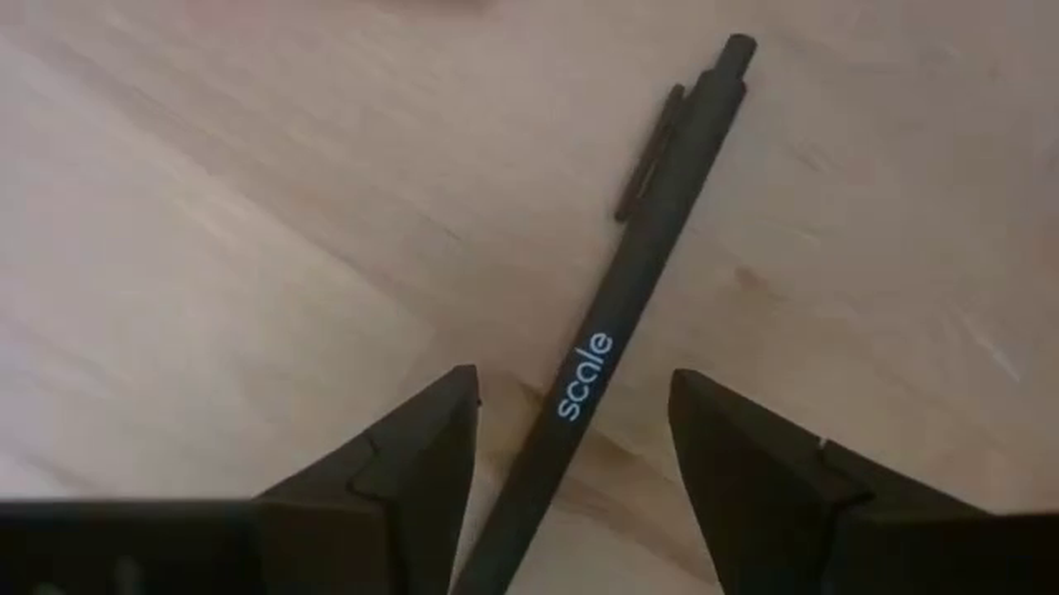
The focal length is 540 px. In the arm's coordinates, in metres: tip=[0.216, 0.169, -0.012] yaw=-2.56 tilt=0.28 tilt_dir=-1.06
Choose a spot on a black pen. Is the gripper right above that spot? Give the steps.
Black pen: pixel (637, 266)
Where the gripper would land: (578, 387)
Gap right in the picture ≈ 0.011 m
Gap up in the picture ≈ 0.025 m
Picture right, in the arm's axes = (cos(yaw), sin(yaw)) = (cos(-2.56), sin(-2.56)) = (-0.836, -0.549)
Picture up, in the arm's axes = (-sin(yaw), cos(yaw)) = (0.549, -0.836)
Move = gap right × picture right + gap up × picture up = 0.011 × (-0.836, -0.549) + 0.025 × (0.549, -0.836) = (0.005, -0.027) m
New position = tip + move = (0.216, 0.169) + (0.005, -0.027) = (0.221, 0.142) m
Distance to move = √(0.005² + (-0.027)²) = 0.027 m
Lined up (within 0.02 m)? 0.027 ≥ 0.02, so no
